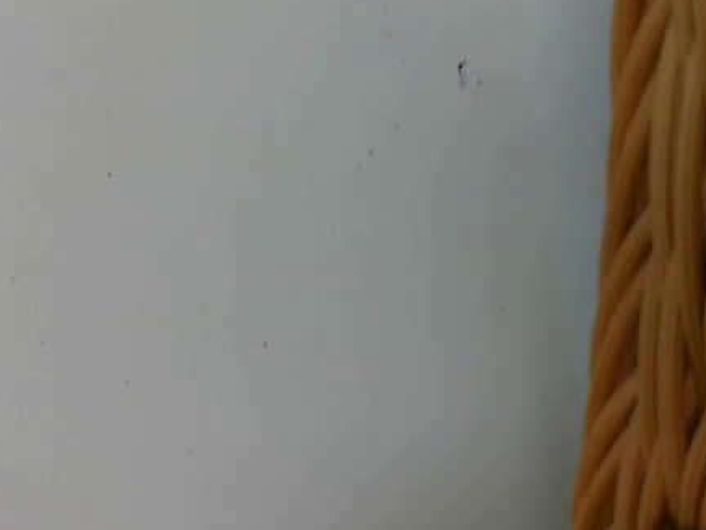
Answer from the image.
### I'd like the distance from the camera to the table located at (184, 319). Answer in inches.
7.7

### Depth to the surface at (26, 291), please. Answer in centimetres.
18.0

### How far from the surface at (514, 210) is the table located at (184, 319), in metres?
0.083

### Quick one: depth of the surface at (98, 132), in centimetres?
18.2

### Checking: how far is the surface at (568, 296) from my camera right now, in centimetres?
24.8

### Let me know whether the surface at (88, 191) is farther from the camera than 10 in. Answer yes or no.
no

